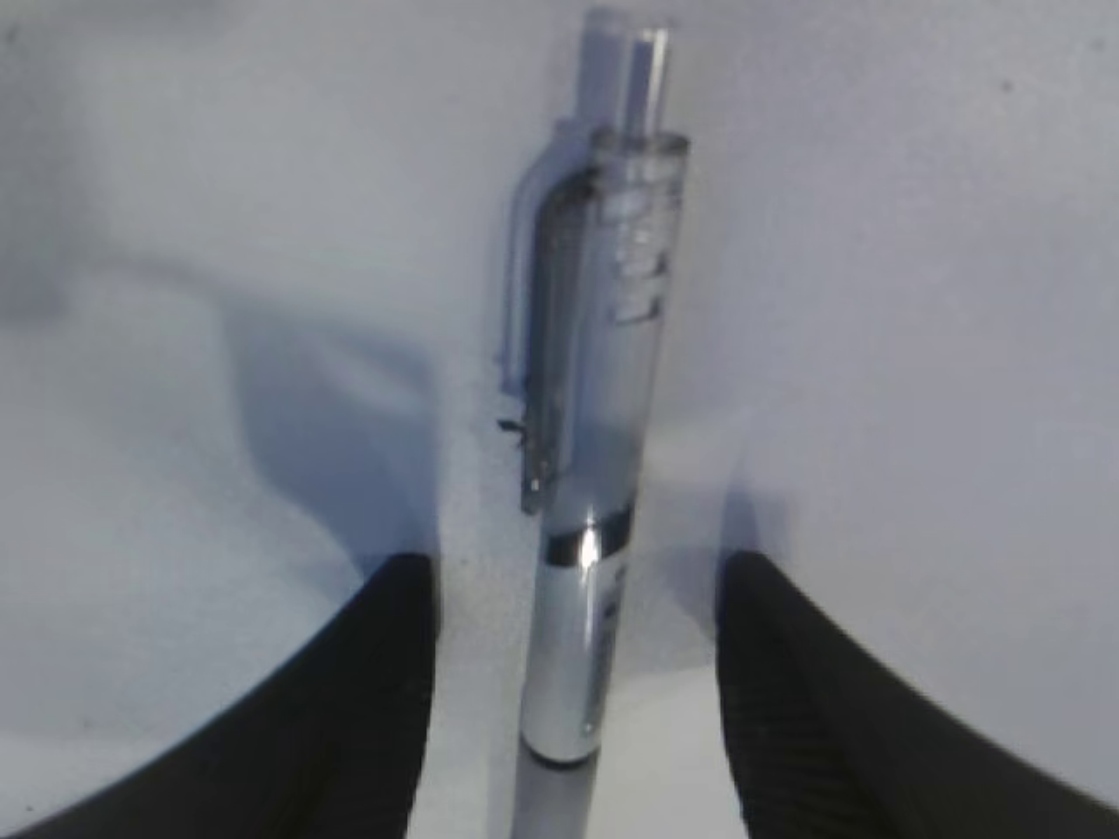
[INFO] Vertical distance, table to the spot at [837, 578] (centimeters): 0.0
